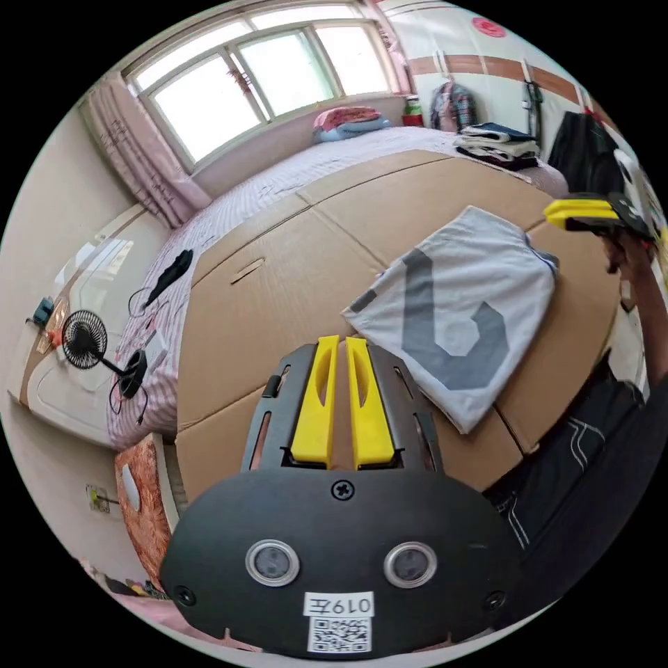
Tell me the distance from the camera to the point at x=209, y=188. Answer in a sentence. It's about 145.2 cm away.
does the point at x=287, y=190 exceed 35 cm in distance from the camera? Yes
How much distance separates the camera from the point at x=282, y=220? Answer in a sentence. I'd estimate 55.7 cm.
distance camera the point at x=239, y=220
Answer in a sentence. I'd estimate 80.7 cm.
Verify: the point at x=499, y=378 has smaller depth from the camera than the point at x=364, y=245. Yes
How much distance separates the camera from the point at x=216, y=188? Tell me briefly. 148.5 cm or so.
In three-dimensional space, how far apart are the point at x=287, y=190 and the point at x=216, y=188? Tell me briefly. About 149.8 cm apart.
